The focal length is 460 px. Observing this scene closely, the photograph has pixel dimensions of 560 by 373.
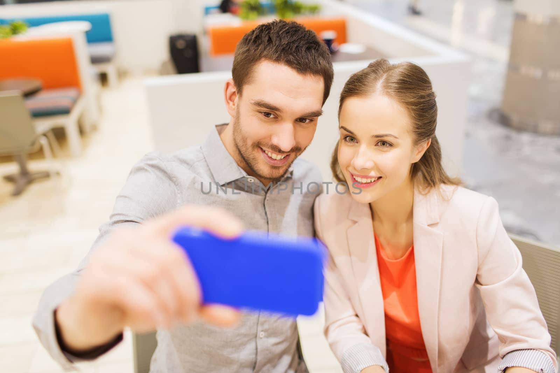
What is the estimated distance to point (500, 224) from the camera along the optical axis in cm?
120

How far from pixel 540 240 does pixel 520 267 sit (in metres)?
2.19

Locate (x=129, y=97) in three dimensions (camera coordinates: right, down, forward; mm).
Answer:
(-2098, -1241, 6430)

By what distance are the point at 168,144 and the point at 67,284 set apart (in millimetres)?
2084

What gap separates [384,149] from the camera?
1.14 m

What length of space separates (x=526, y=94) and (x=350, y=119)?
4452 mm

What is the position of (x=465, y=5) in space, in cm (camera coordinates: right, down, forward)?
(511, -500, 1267)

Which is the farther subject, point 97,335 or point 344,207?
point 344,207

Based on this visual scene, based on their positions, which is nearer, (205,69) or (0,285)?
(0,285)

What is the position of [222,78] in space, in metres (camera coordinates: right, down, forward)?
(-0.34, -0.64, 2.72)

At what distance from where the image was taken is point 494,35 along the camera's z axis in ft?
29.3

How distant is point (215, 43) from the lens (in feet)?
17.6

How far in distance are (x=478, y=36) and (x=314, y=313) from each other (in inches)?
386

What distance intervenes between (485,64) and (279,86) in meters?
7.01

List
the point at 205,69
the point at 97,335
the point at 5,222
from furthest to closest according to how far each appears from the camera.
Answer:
the point at 205,69
the point at 5,222
the point at 97,335

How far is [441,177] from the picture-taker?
51.6 inches

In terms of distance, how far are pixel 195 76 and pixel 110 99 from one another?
4.14 m

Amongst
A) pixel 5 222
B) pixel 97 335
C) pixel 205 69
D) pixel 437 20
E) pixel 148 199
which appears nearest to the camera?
pixel 97 335

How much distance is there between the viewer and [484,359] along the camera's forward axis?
1318 millimetres

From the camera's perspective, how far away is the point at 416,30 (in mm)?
9664

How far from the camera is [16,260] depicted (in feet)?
9.98

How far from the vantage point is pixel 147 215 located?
44.6 inches

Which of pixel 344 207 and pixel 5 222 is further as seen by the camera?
pixel 5 222
